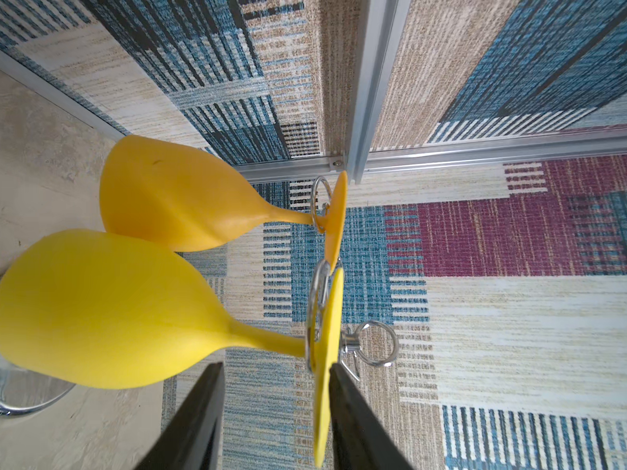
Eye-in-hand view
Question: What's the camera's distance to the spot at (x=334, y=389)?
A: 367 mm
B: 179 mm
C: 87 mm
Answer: C

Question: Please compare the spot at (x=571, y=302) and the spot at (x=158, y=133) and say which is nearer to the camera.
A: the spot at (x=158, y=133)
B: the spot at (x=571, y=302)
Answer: A

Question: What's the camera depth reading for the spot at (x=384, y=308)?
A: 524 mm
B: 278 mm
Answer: A

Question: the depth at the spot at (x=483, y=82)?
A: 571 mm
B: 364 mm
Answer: B

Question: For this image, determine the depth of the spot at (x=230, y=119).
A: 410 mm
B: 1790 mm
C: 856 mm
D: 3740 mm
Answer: A

